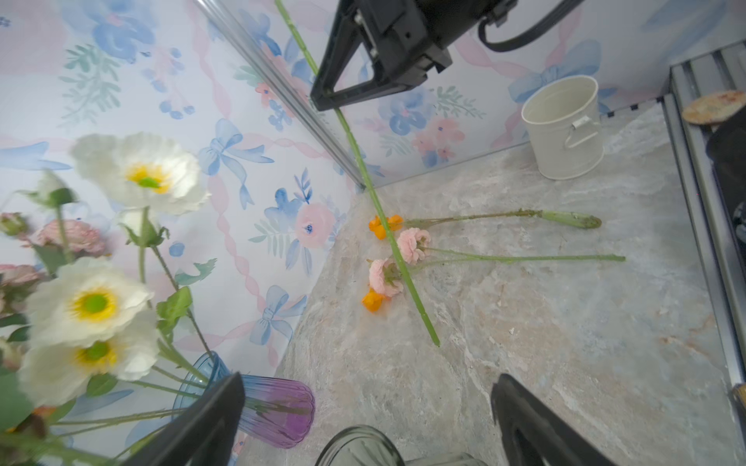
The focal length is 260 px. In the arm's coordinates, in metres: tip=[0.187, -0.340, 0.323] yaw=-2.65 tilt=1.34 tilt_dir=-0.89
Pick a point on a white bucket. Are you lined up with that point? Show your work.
White bucket: at (560, 130)
Going straight down, the gripper lands: below the image
Offset right in the image: about 0.188 m
Offset up in the image: about 0.341 m
Image right, in the arm's axes = (cos(yaw), sin(yaw)) = (cos(-2.65), sin(-2.65)) = (-0.882, -0.472)
Image up, in the arm's axes = (-sin(yaw), cos(yaw)) = (0.472, -0.882)
Move = offset right * image right + offset up * image up = 0.188 * (-0.882, -0.472) + 0.341 * (0.472, -0.882) = (-0.005, -0.389) m
Goal = tip + move = (0.187, -0.340) + (-0.005, -0.389) = (0.182, -0.729) m
Distance to move = sqrt((-0.005)^2 + (-0.389)^2) = 0.389 m
Lined up (within 0.02 m)? 0.389 >= 0.02, so no
